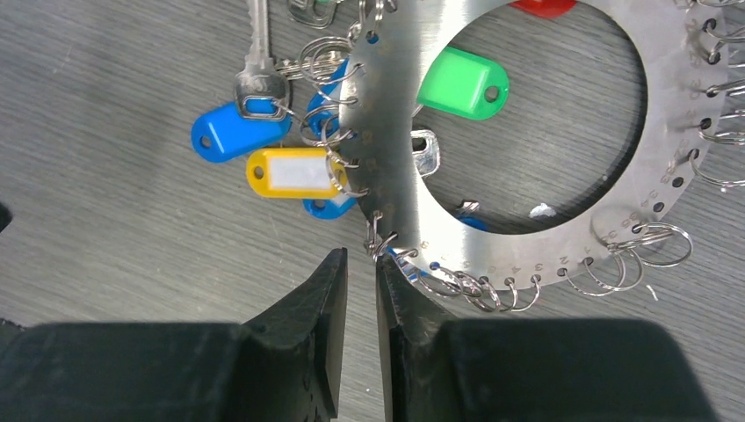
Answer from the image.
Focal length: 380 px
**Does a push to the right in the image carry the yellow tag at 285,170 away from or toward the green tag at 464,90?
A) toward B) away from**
A)

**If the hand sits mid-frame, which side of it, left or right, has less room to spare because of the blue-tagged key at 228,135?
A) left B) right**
A)

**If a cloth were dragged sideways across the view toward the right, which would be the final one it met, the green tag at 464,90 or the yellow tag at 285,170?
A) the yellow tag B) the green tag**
B)

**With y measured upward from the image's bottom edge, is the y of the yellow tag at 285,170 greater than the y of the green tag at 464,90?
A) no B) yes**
A)

